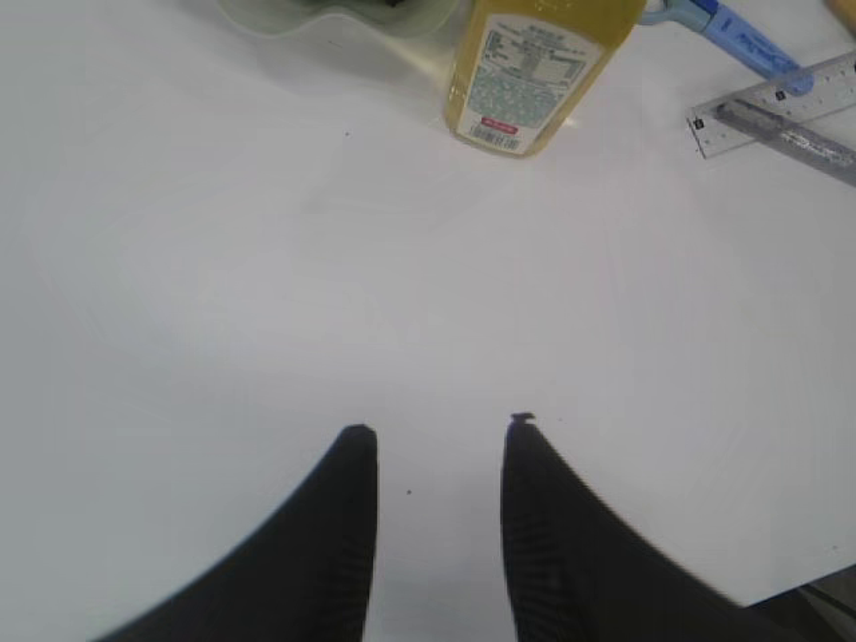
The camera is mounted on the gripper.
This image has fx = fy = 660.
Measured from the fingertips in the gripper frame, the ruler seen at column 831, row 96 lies 22.2 cm to the right, 4.5 cm up and 28.8 cm forward.
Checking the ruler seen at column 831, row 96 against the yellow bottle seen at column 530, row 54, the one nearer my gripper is the yellow bottle.
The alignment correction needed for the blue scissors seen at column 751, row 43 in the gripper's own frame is 17.2 cm to the right and 7.3 cm up.
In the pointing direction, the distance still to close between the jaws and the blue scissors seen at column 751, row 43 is 28.9 cm.
